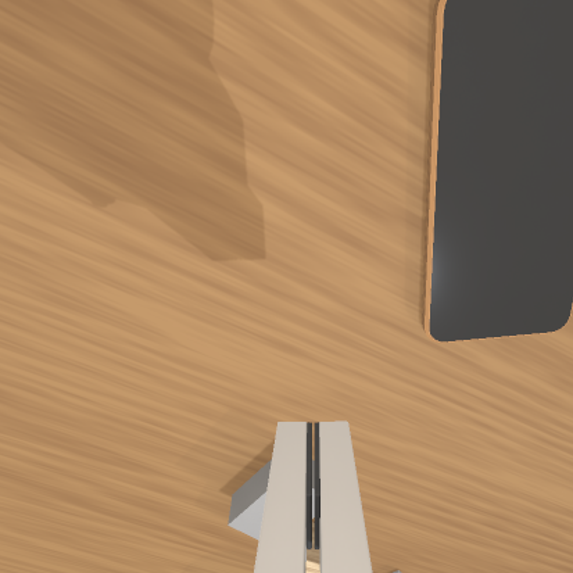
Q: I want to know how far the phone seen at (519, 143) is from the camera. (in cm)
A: About 17.0 cm.
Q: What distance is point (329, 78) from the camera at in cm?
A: About 17.0 cm.
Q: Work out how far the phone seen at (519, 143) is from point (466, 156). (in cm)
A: About 2.1 cm.
